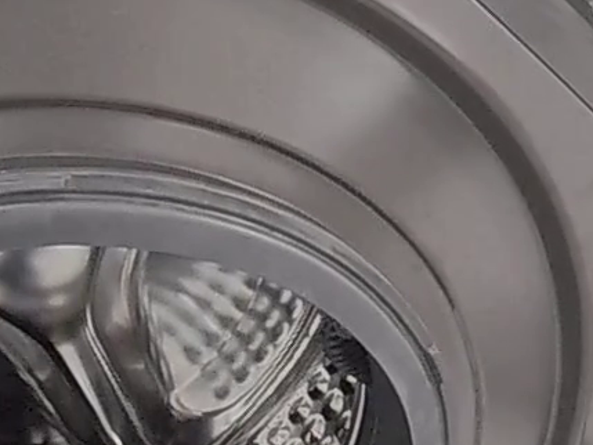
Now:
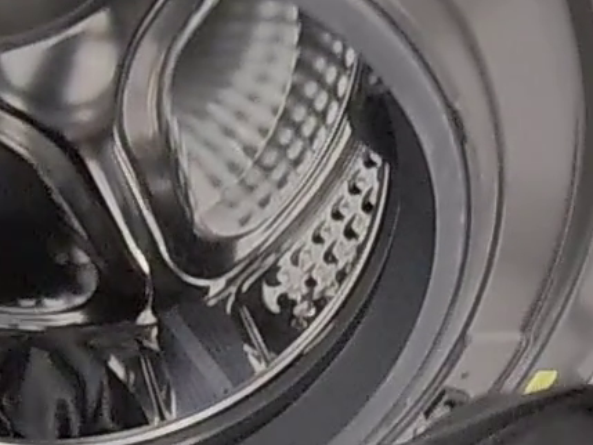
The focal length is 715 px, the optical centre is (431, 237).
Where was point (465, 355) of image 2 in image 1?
out of view
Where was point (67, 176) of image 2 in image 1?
[38, 358]
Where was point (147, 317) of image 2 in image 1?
out of view
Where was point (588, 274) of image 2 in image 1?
out of view
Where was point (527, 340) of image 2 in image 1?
out of view
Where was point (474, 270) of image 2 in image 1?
out of view
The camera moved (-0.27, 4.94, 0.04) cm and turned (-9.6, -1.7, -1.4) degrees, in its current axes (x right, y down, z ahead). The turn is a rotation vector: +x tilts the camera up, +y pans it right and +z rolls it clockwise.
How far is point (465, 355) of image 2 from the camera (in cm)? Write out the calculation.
Same point in image 1: out of view, so can't triangulate
Estimated depth ≈ 38.0 cm
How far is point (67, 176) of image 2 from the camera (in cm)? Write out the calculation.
Same point in image 1: (38, 358)
Lens distortion: too large to triangulate
Estimated depth ≈ 50.4 cm
